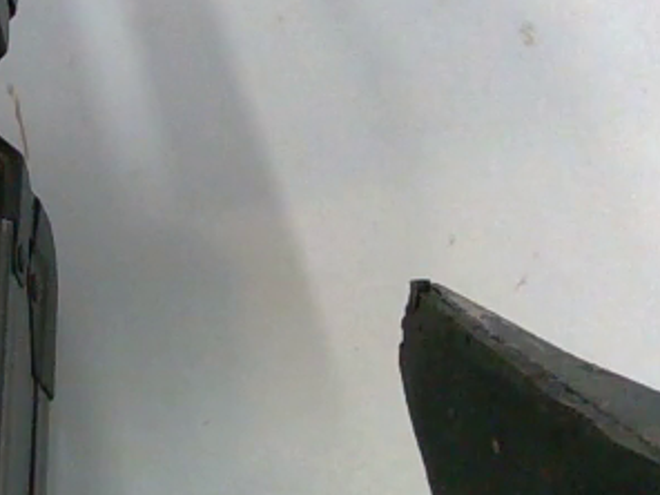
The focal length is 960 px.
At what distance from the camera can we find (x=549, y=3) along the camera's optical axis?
0.924 feet

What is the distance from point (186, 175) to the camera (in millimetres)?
249

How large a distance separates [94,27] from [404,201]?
0.101m

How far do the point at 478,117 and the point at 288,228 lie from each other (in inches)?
2.35

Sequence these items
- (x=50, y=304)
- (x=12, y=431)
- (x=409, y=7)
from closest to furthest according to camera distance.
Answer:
(x=12, y=431), (x=50, y=304), (x=409, y=7)

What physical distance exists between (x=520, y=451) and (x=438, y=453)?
2.8 centimetres

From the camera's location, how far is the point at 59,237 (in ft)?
0.780

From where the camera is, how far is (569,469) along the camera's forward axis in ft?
0.336

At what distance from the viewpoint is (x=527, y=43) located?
0.275 m

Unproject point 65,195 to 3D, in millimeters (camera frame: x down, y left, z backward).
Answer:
(-14, 69, -243)

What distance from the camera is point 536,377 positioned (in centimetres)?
11.0

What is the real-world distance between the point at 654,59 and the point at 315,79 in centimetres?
8.9

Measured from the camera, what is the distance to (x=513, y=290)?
0.242m

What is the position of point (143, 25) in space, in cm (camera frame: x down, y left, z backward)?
(-6.4, 5.4, -26.9)

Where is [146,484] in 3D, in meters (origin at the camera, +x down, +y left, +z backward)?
(0.053, 0.041, -0.213)

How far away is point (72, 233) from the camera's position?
23.8 cm

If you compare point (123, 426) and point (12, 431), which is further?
point (123, 426)

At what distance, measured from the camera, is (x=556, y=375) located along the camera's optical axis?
111 millimetres

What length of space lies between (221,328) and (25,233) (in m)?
0.060

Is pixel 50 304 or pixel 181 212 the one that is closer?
pixel 50 304

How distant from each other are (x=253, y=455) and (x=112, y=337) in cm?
4.3

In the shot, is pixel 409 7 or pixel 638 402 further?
pixel 409 7

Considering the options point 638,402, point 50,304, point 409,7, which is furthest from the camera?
point 409,7
